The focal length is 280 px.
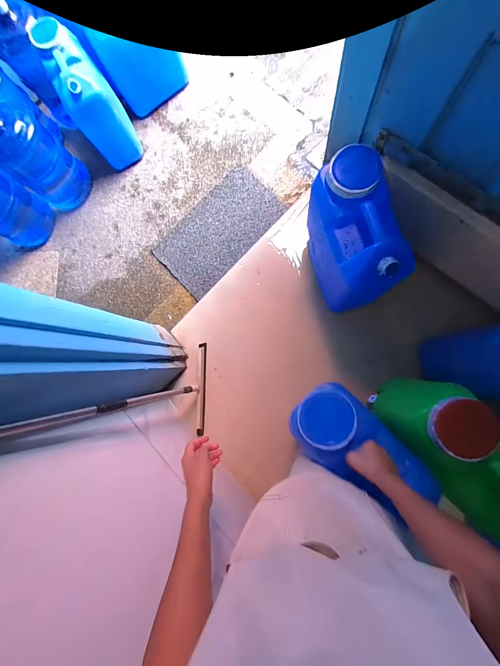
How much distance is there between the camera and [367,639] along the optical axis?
215 millimetres

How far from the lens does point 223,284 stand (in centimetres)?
106.9

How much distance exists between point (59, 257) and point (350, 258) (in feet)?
4.870

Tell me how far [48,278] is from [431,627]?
1780mm

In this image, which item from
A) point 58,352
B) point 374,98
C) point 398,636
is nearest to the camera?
point 398,636

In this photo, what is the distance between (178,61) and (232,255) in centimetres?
99.1

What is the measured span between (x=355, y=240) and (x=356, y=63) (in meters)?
0.433

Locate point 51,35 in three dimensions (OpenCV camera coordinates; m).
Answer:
(-0.774, -1.163, 1.079)

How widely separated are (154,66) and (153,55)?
0.044 metres

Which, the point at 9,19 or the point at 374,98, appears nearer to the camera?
the point at 374,98

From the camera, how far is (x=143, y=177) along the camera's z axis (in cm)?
140.5

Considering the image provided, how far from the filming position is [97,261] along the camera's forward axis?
4.573 feet

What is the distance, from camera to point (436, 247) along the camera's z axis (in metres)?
0.858

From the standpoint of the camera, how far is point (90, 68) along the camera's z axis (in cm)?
112.3

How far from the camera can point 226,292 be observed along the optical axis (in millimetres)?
1069

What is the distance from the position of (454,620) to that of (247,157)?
155.9 centimetres

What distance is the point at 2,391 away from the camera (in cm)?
48.3

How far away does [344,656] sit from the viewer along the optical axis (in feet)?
0.683

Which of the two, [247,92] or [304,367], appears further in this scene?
[247,92]

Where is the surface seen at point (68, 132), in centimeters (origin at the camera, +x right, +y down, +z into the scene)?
(-103.8, -114.7, 157.8)

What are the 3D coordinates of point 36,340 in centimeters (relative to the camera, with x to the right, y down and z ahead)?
(-36.5, 1.4, 47.3)

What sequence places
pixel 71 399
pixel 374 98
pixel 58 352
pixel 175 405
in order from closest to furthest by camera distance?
pixel 58 352 → pixel 71 399 → pixel 374 98 → pixel 175 405

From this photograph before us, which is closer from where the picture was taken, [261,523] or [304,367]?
[261,523]
